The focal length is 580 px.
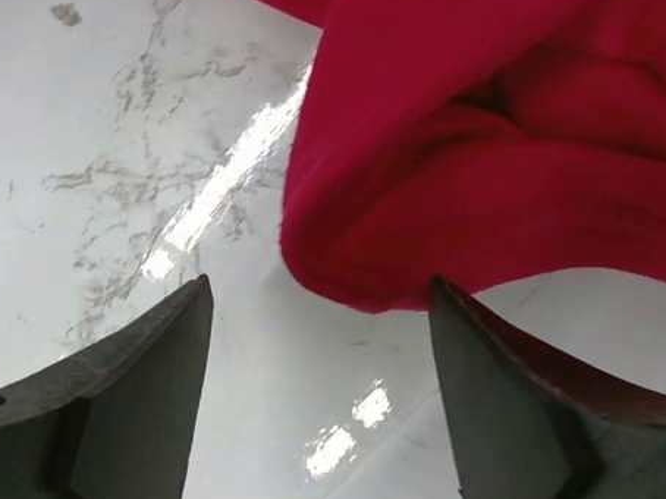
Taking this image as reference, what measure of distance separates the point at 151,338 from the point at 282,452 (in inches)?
3.94

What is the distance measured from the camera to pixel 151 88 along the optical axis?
178mm

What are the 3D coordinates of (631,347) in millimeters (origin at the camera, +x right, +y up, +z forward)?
(85, -28, 164)

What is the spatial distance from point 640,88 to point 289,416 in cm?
13.6

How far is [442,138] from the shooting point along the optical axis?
13.8 cm

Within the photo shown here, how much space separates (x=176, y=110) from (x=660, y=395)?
0.150 m

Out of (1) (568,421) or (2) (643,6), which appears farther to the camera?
(2) (643,6)

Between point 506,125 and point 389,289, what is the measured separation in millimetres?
51

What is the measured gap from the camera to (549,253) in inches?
5.73

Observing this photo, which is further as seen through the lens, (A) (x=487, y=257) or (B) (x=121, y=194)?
(B) (x=121, y=194)

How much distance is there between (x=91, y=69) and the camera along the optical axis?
181mm

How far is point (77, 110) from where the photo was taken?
0.184 m

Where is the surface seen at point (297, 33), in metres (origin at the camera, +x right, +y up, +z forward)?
(-0.011, 0.065, 0.167)

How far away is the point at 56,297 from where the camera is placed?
0.197 m

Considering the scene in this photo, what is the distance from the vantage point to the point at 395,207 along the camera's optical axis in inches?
5.59

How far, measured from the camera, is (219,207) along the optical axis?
0.180 metres

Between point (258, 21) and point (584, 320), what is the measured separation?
13.0 cm

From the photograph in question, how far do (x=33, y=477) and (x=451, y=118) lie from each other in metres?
0.110

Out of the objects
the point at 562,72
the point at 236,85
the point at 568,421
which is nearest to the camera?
the point at 568,421

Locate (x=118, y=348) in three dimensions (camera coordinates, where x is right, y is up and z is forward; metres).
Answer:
(-0.037, -0.017, 0.100)

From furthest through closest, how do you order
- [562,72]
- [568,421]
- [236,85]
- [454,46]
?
[236,85] > [562,72] > [454,46] > [568,421]

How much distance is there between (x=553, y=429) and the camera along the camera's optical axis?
2.87 inches

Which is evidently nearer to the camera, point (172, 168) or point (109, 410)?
point (109, 410)
